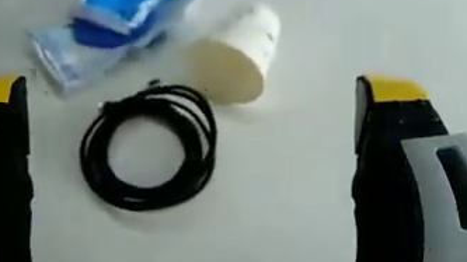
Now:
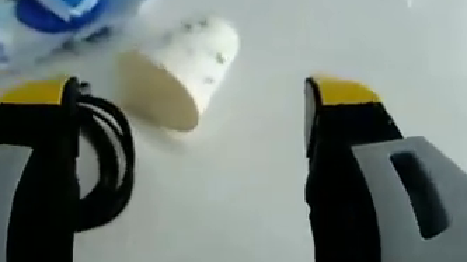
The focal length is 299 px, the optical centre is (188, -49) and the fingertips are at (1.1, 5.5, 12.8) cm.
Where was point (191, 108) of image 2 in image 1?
[258, 78]
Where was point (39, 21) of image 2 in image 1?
[98, 40]
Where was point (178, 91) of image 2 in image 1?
[248, 65]
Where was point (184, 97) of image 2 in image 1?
[253, 69]
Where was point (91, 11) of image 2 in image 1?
[145, 23]
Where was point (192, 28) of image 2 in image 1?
[242, 16]
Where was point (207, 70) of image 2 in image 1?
[264, 46]
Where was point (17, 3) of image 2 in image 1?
[73, 29]
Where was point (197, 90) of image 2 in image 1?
[260, 62]
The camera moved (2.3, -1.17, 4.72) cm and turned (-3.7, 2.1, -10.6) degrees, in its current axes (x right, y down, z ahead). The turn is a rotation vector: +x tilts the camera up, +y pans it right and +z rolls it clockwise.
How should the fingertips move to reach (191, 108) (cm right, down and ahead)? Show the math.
Match in image 1: (258, 78)
Lens distortion: too large to triangulate
Depth by eye ~ 17.3 cm
Right of the camera ~ 0.2 cm
Down from the camera ~ 10.2 cm
From the fingertips = (right, down, depth) - fingertips = (0.2, 10.2, 17.3) - (1.1, 5.5, 12.8) = (-0.9, 4.7, 4.5) cm
Between the fingers? no
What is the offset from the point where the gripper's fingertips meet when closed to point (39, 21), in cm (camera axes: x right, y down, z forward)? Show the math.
Match in image 1: (98, 40)
Lens distortion: too large to triangulate
Depth by eye ~ 25.9 cm
Right of the camera ~ -14.4 cm
Down from the camera ~ 6.9 cm
From the fingertips = (right, down, depth) - fingertips = (-14.4, 6.9, 25.9) - (1.1, 5.5, 12.8) = (-15.5, 1.4, 13.1) cm
Between the fingers? no
